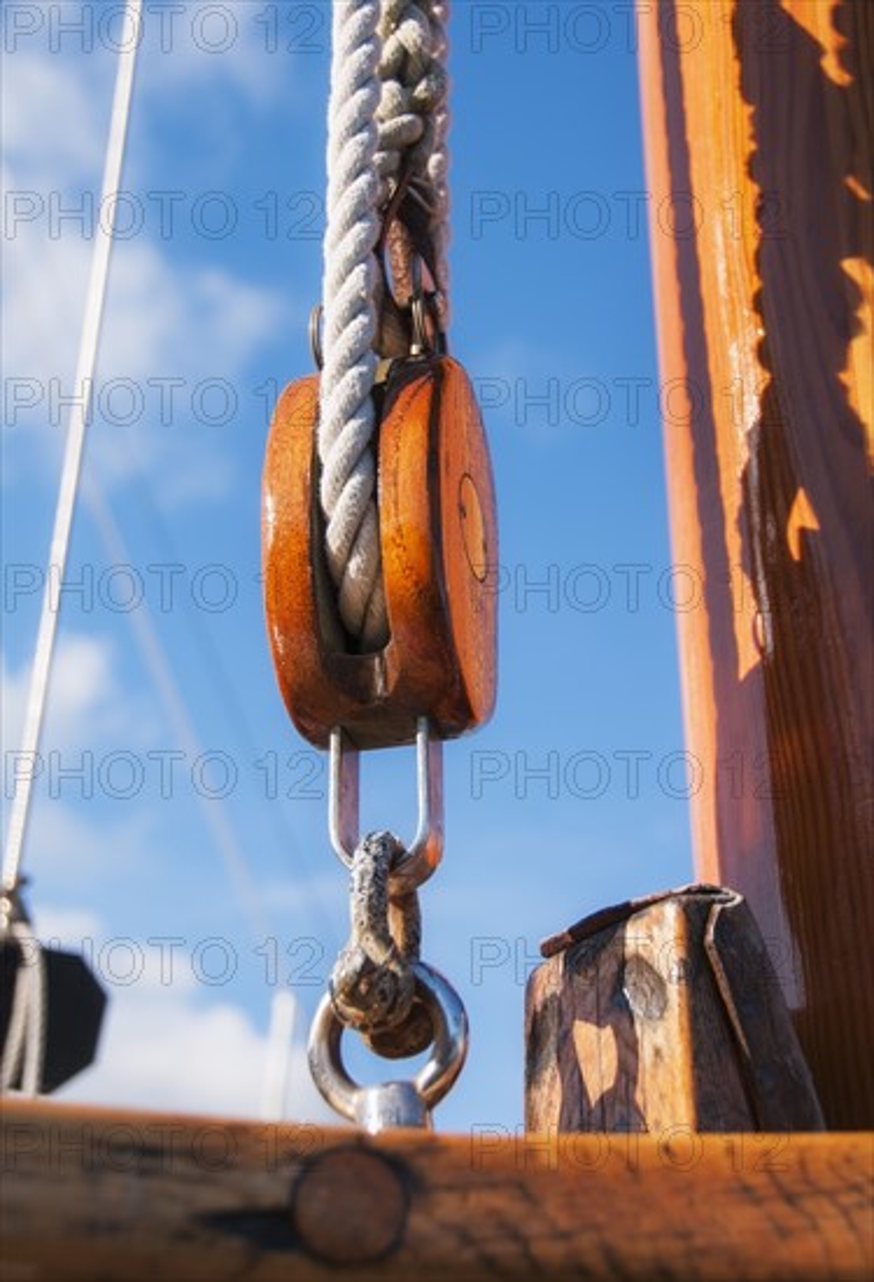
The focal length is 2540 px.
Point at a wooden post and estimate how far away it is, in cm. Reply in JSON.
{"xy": [663, 1024], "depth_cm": 97.5}
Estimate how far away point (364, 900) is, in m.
0.93
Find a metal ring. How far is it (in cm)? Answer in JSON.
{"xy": [427, 1073], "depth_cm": 91.8}
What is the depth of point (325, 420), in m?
1.02
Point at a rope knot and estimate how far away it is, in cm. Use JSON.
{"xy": [381, 956], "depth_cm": 93.1}
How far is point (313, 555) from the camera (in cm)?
100.3
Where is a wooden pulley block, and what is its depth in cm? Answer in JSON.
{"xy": [411, 565], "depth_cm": 98.3}
